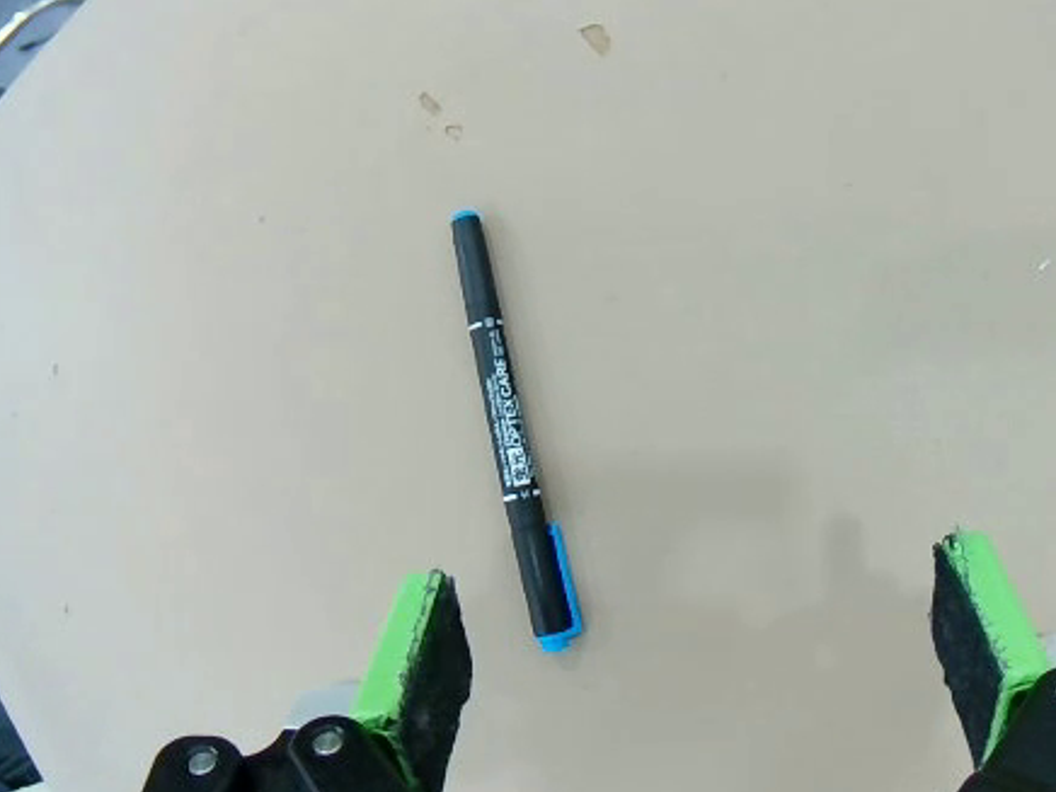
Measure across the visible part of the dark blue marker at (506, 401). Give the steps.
Real size ~ 13.2 cm
Edges: (463, 211), (562, 648)
Size in pixels = sqrt((562 - 463)**2 + (648 - 211)**2) = 448 px
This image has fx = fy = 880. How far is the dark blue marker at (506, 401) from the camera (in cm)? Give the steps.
Depth = focal length * real size / size in pixels = 880 * 13.2 / 448 = 25.9 cm
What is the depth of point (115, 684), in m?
0.28
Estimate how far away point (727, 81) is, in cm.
25.7
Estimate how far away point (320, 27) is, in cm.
28.4
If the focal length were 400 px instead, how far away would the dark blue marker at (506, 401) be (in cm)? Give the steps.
Depth = focal length * real size / size in pixels = 400 * 13.2 / 448 = 11.8 cm
